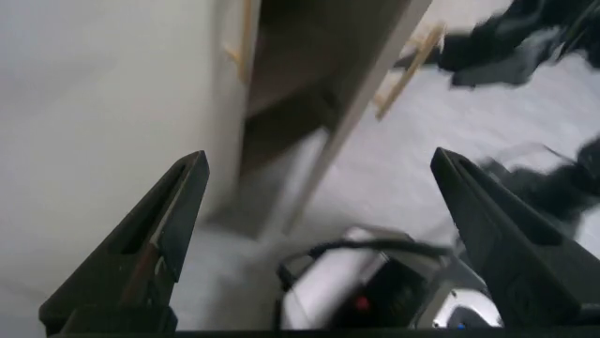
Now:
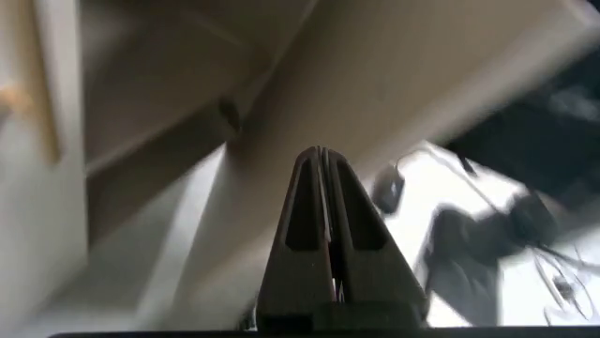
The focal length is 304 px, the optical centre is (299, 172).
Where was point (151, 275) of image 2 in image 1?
[278, 222]
